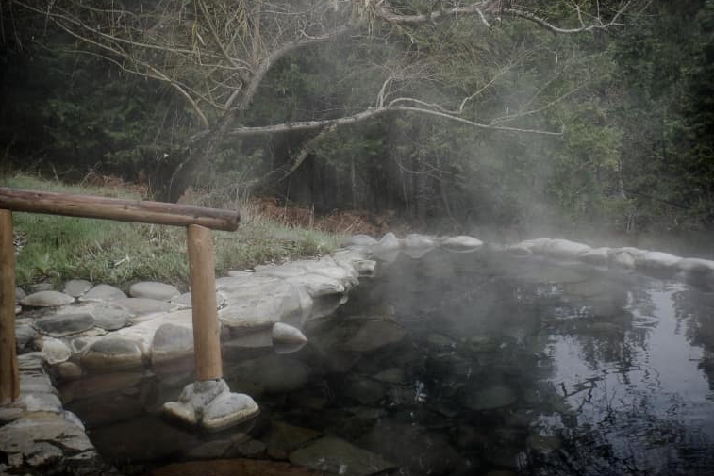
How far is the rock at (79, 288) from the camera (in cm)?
407.0
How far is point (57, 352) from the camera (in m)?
3.20
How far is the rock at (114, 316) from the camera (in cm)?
366.6
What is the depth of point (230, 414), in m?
2.67
